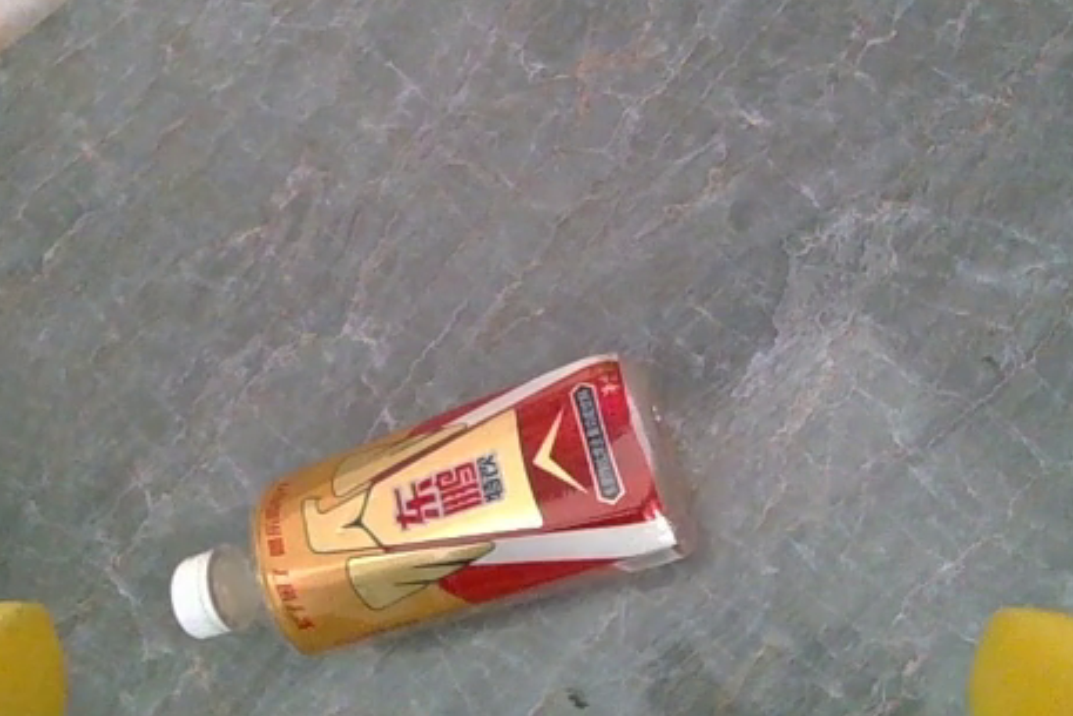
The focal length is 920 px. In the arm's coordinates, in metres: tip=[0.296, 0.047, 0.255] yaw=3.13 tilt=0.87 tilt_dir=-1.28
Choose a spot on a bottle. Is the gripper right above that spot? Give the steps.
Bottle: at (529, 489)
Where the gripper would land: (753, 654)
Error right in the picture ≈ -0.057 m
Error up in the picture ≈ 0.048 m
Picture right, in the arm's axes = (cos(yaw), sin(yaw)) = (cos(3.13), sin(3.13)) = (-1.000, 0.012)
Picture up, in the arm's axes = (-sin(yaw), cos(yaw)) = (-0.012, -1.000)
Move = error right * picture right + error up * picture up = -0.057 * (-1.000, 0.012) + 0.048 * (-0.012, -1.000) = (0.056, -0.049) m
Goal = tip + move = (0.296, 0.047) + (0.056, -0.049) = (0.352, -0.002) m
Distance to move = sqrt(0.056^2 + (-0.049)^2) = 0.074 m
Lined up (within 0.02 m)? 0.074 >= 0.02, so no
